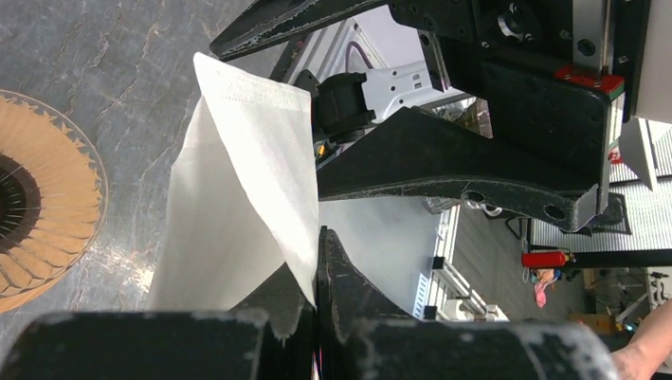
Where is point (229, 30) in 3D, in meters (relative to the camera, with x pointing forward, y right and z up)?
(0.148, -0.039, 0.059)

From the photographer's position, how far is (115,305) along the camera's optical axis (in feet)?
1.282

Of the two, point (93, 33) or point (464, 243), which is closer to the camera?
point (93, 33)

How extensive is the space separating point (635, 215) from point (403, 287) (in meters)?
3.925

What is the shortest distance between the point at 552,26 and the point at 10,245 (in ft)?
0.919

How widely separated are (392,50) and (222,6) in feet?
1.288

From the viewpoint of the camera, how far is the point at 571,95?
0.448 ft

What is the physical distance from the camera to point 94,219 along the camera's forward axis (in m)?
0.254

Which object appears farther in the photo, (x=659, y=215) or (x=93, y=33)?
(x=659, y=215)

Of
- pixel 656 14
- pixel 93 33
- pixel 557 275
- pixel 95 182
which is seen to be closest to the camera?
pixel 656 14

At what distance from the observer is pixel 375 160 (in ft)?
0.647

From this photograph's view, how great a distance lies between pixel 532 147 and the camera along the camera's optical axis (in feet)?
0.549

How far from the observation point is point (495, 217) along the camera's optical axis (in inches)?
142.63

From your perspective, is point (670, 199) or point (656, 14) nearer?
point (656, 14)

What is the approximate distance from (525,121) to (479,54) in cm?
3.3

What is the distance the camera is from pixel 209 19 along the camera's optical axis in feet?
1.734

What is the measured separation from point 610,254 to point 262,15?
4612 millimetres

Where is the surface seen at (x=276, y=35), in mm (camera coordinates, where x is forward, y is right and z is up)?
(138, -21, 53)

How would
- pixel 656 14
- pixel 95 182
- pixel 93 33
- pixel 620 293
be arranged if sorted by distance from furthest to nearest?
pixel 620 293
pixel 93 33
pixel 95 182
pixel 656 14

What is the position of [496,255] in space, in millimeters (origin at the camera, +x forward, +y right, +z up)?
(3510, 1351, -553)

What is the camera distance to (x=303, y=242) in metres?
0.113

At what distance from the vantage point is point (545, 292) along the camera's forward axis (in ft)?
14.562

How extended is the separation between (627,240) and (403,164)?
450.4 cm
